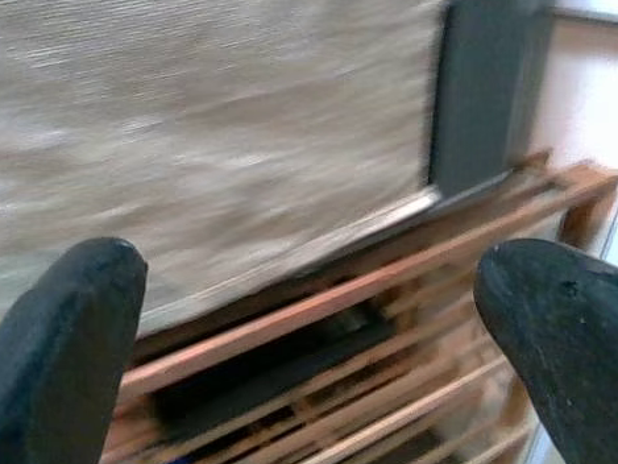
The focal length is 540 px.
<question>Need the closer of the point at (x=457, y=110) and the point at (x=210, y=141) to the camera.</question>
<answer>point at (x=210, y=141)</answer>
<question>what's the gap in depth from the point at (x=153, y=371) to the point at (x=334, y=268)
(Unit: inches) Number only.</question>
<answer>2.9</answer>
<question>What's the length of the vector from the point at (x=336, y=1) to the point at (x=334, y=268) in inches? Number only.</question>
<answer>7.4</answer>
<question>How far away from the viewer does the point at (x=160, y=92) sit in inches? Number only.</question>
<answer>10.0</answer>
